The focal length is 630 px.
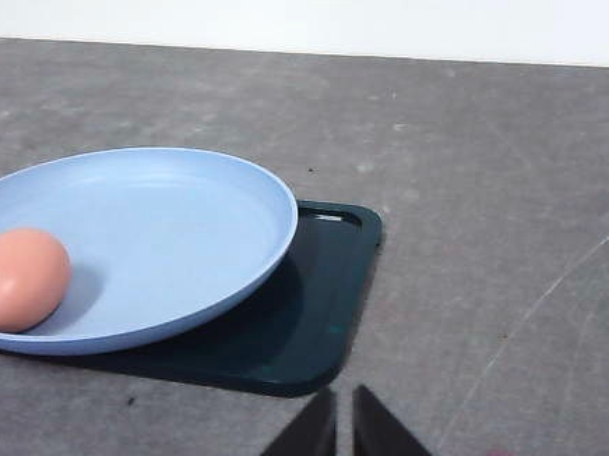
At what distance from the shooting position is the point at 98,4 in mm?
759

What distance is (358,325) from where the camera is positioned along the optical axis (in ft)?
1.049

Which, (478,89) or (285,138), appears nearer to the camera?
(285,138)

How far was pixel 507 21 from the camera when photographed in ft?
2.185

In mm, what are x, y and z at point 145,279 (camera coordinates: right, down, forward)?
(-86, 28, 347)

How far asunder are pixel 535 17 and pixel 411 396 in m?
0.518

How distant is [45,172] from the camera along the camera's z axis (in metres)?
0.415

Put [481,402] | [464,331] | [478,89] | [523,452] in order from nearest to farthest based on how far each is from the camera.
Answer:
[523,452]
[481,402]
[464,331]
[478,89]

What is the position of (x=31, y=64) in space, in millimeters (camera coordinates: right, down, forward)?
(-293, -176, 712)

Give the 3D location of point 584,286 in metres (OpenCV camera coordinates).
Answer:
(0.155, 0.032, 0.341)

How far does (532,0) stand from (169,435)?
58.0 centimetres

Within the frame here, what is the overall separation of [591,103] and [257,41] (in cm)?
37.0

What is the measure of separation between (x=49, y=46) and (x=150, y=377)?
23.59 inches

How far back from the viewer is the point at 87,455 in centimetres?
25.7

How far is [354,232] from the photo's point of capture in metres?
0.391

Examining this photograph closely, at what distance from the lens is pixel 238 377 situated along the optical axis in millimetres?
282

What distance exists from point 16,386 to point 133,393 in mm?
54

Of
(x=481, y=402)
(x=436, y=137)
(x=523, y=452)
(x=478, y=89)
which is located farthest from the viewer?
(x=478, y=89)

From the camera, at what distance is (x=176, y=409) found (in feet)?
0.908

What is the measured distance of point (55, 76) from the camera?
2.220 feet

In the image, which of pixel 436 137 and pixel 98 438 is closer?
pixel 98 438

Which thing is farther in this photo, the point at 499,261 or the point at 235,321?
the point at 499,261

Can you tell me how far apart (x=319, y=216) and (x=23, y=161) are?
0.246m
